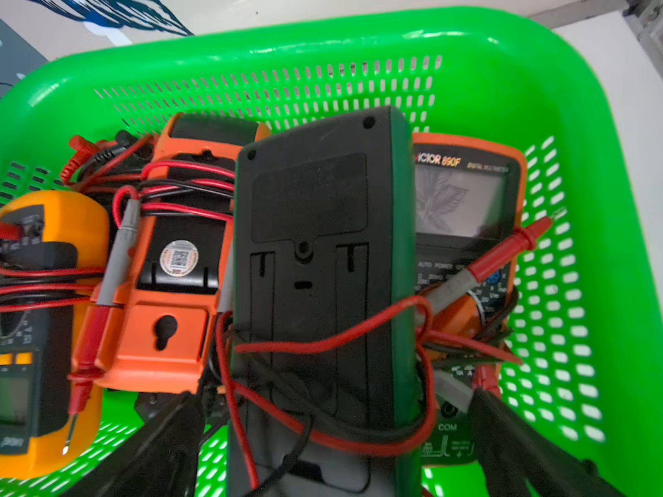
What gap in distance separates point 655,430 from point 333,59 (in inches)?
8.36

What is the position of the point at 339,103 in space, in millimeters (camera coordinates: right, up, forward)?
(6, 95, 194)

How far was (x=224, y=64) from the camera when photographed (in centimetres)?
17.6

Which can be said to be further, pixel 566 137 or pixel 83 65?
pixel 83 65

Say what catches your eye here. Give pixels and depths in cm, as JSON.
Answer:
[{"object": "black-backed multimeter", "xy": [321, 258], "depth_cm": 11.2}, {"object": "yellow multimeter", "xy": [37, 334], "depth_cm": 14.5}, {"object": "basket", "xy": [321, 39], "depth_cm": 16.2}, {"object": "orange-rimmed multimeter", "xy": [464, 206], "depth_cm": 14.2}, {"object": "orange multimeter", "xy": [166, 334], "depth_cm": 14.6}]

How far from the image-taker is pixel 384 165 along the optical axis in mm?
105

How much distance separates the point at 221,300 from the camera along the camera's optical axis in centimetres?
14.6

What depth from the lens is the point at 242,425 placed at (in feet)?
0.371

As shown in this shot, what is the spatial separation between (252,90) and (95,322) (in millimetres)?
157

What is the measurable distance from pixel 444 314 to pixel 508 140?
4.34 inches

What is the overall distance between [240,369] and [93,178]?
0.572ft

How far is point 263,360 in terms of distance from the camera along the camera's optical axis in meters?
0.113

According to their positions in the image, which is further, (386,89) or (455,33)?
(386,89)

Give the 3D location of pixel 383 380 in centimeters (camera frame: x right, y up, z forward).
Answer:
(1.8, -4.2, 9.5)

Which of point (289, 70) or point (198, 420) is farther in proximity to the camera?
point (289, 70)

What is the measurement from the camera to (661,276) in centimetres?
19.1

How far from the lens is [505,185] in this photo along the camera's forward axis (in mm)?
146

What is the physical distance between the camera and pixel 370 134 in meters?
0.110
